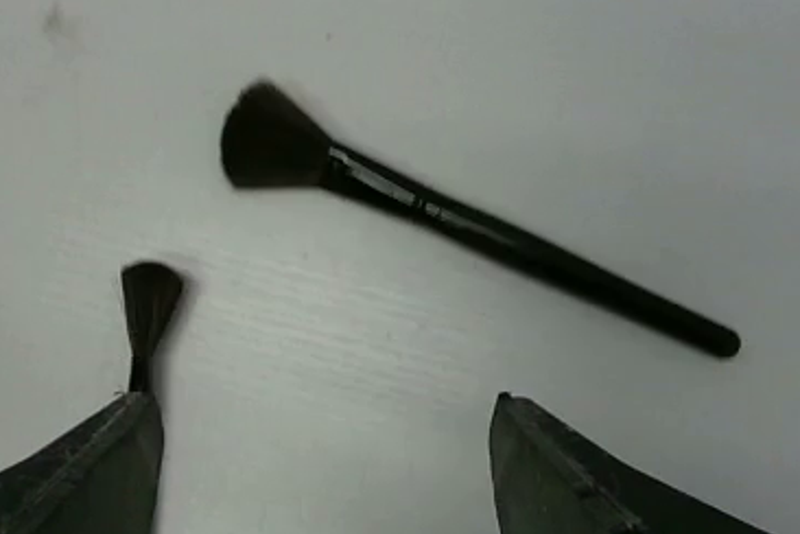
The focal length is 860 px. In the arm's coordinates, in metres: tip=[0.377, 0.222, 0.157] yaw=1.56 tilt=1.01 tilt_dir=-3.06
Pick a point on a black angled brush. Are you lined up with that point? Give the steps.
Black angled brush: at (276, 143)
Spot straight below the gripper: (390, 417)
Gap right in the image ~ -0.038 m
Gap up in the image ~ 0.096 m
Image right, in the arm's axes = (cos(yaw), sin(yaw)) = (cos(1.56), sin(1.56)) = (0.011, 1.000)
Image up, in the arm's axes = (-sin(yaw), cos(yaw)) = (-1.000, 0.011)
Move = gap right * image right + gap up * image up = -0.038 * (0.011, 1.000) + 0.096 * (-1.000, 0.011) = (-0.096, -0.037) m
Target = tip + move = (0.377, 0.222) + (-0.096, -0.037) = (0.281, 0.185) m
Distance to move = sqrt((-0.096)**2 + (-0.037)**2) = 0.103 m
Lined up (within 0.02 m)? 0.103 >= 0.02, so no
